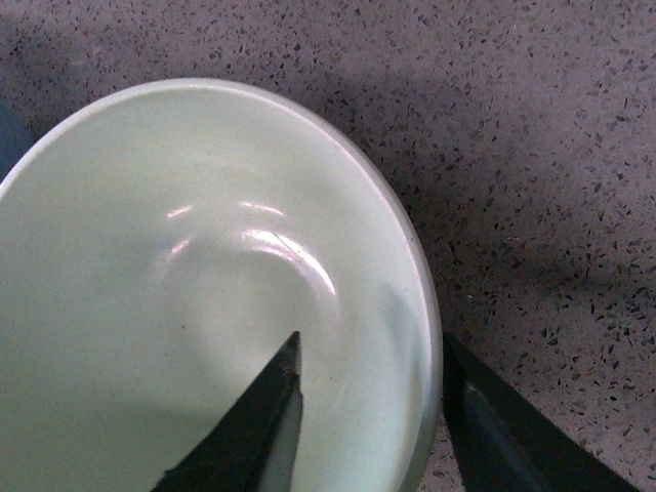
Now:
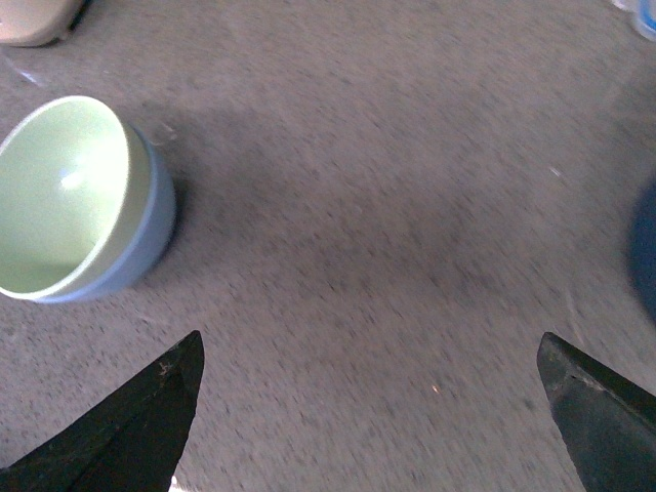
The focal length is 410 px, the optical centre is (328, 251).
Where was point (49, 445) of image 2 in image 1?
on the gripper
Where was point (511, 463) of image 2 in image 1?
out of view
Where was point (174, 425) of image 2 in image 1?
on the gripper
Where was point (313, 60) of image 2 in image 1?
out of view
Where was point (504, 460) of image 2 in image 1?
out of view
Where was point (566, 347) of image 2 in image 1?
on the gripper
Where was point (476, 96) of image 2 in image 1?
out of view
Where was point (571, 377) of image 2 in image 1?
on the gripper
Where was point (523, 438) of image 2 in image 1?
out of view
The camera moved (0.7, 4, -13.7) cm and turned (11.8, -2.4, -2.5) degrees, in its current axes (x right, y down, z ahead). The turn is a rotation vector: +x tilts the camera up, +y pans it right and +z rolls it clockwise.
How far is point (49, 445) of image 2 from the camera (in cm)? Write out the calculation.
In image 1: it moves with the camera, so can't triangulate
Estimated depth ≈ 6.1 cm
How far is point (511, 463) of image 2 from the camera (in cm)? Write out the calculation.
In image 1: out of view, so can't triangulate
Estimated depth ≈ 21.4 cm
